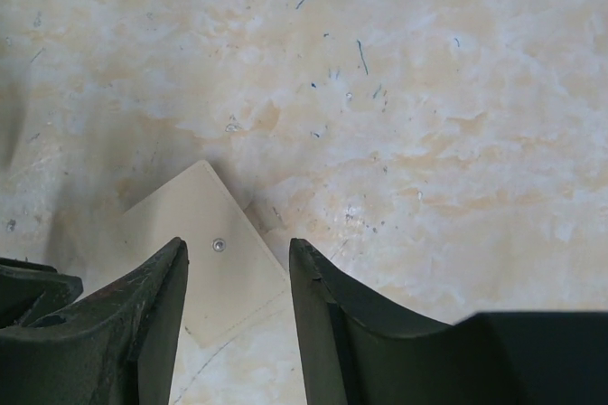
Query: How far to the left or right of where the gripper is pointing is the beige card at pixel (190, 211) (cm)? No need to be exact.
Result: left 4
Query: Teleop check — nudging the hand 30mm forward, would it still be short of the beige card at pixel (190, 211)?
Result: yep
